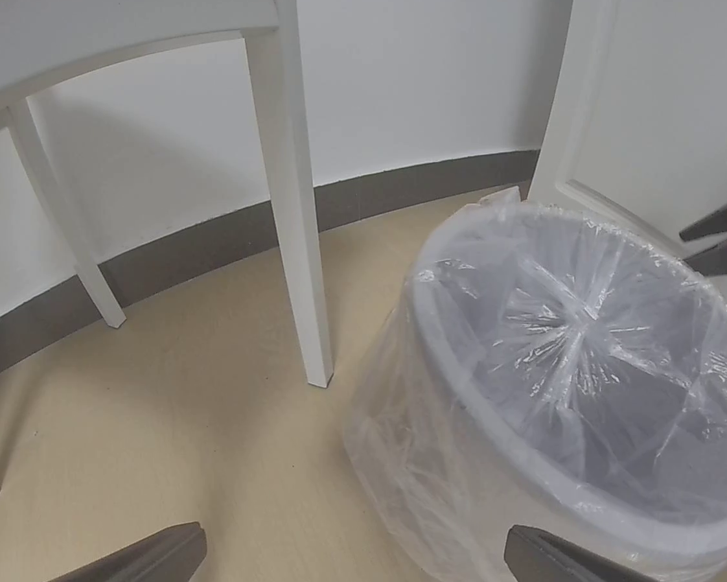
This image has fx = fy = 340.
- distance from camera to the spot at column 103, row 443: 319 millimetres
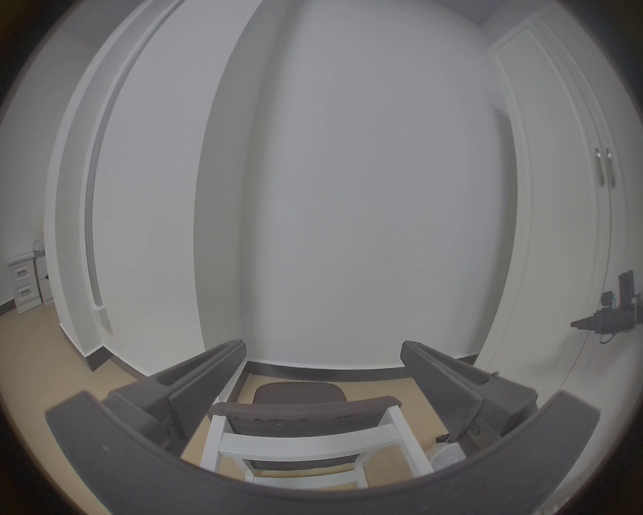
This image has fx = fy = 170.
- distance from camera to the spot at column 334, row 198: 602 millimetres
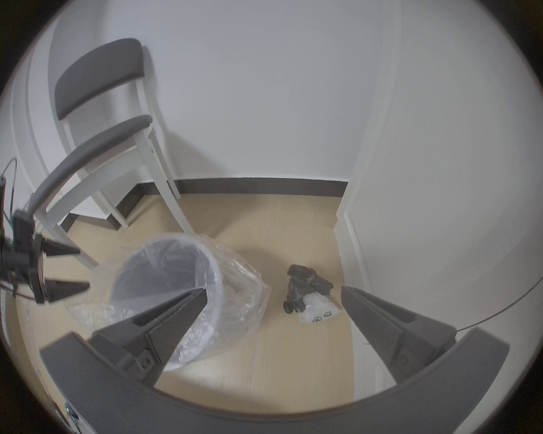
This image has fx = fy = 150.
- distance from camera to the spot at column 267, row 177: 628 millimetres
